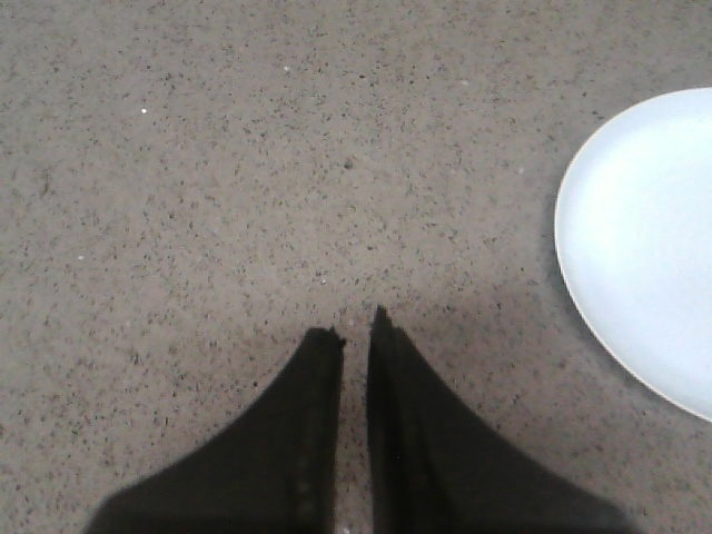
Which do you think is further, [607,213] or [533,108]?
[533,108]

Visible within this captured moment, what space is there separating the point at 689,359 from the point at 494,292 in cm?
9.3

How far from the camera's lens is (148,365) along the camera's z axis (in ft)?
0.919

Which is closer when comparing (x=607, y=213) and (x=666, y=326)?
(x=666, y=326)

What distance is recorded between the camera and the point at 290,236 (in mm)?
302

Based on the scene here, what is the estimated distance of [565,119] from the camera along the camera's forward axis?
31.9cm

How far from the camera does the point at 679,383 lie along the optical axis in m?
0.248

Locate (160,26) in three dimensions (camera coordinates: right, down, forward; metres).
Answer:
(-0.133, -0.147, 0.373)

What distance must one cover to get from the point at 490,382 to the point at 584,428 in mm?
46

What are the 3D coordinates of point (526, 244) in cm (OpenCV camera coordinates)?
(9.0, 0.1, 29.0)

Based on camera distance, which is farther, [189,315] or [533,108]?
[533,108]

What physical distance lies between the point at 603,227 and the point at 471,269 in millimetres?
72

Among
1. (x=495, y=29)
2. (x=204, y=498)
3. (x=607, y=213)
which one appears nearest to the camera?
(x=204, y=498)

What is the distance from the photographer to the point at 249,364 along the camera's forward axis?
27.6 cm

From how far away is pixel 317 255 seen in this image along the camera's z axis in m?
0.296

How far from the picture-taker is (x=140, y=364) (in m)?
0.280

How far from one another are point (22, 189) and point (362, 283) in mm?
213

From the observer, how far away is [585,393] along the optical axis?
25.8cm

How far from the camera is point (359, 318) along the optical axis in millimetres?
281

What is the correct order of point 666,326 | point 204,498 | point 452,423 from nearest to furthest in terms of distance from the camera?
point 204,498 → point 452,423 → point 666,326

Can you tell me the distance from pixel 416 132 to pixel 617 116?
0.353 ft

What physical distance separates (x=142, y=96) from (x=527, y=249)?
254 mm

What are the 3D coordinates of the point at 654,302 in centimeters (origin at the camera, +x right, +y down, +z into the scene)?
(14.7, 2.9, 27.1)
